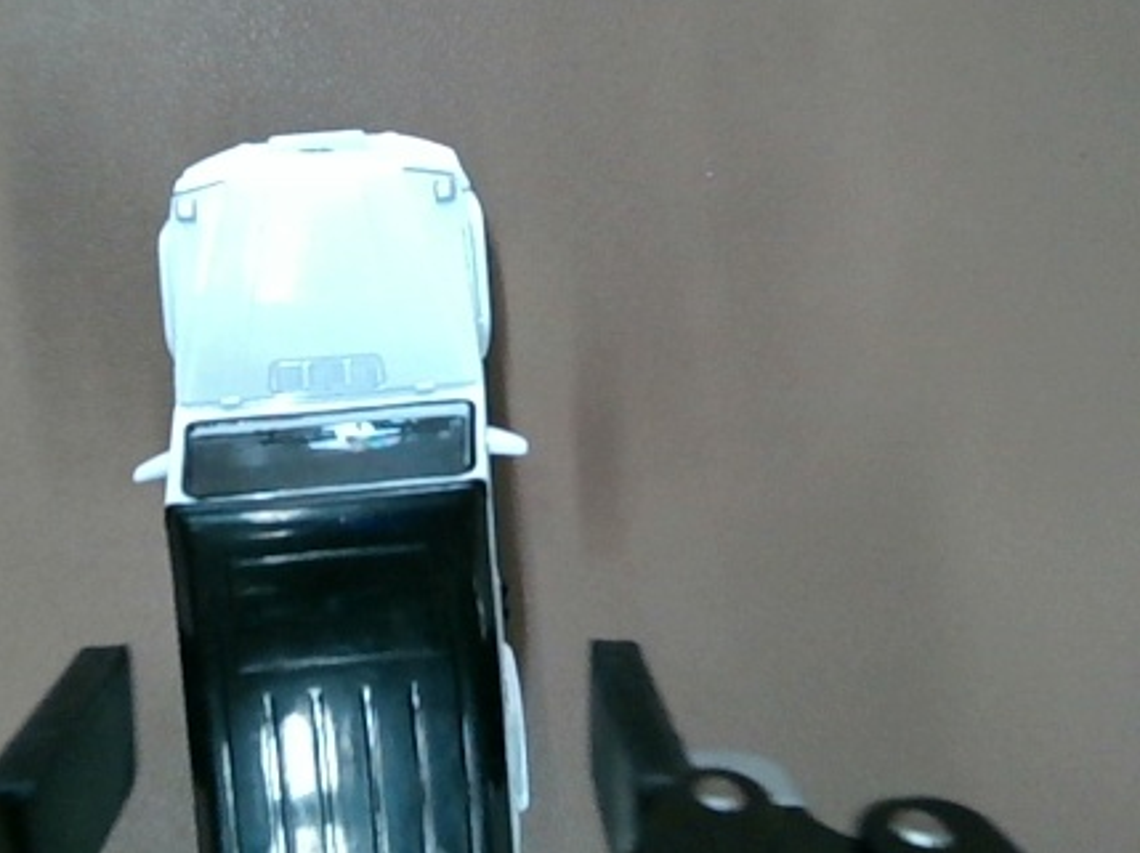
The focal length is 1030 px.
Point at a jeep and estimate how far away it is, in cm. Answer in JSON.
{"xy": [333, 524], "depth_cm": 13.6}
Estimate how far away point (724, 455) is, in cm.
18.6
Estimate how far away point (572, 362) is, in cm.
18.5
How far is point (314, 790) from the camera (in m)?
0.137
